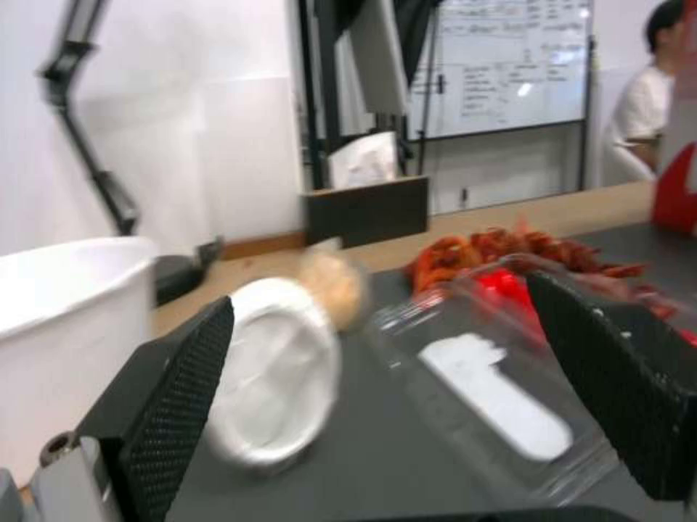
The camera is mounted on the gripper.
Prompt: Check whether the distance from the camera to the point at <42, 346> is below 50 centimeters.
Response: yes

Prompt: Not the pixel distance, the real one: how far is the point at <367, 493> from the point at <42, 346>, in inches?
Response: 8.3 inches

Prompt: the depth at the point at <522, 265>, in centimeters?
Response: 38.3 centimeters

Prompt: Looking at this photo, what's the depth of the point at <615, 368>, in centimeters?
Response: 7.9 centimeters

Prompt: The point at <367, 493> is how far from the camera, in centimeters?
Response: 20.1 centimeters

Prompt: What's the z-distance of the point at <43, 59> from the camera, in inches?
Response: 22.4 inches

